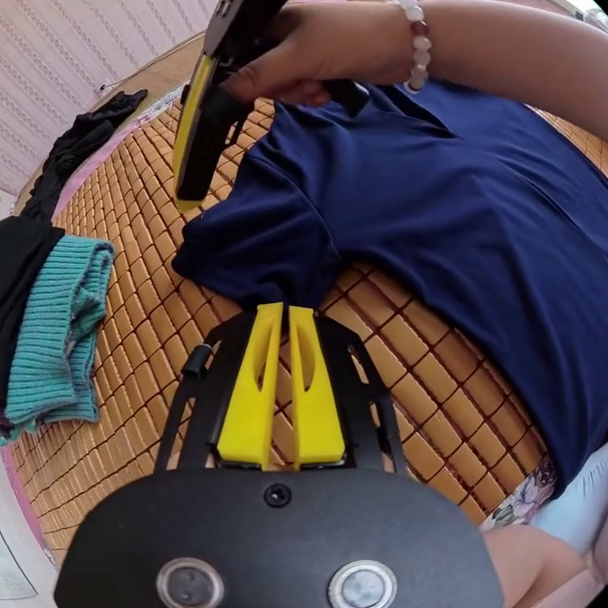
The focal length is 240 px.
What's the distance to the point at [96, 439] from the camera position?

Estimated at 20.4 centimeters.

Can you estimate how far the point at [118, 189] is from the point at [123, 476]?

Around 45.1 centimeters, point to point.

What's the distance from my viewpoint to the point at [118, 189]?

32.9 centimeters from the camera.

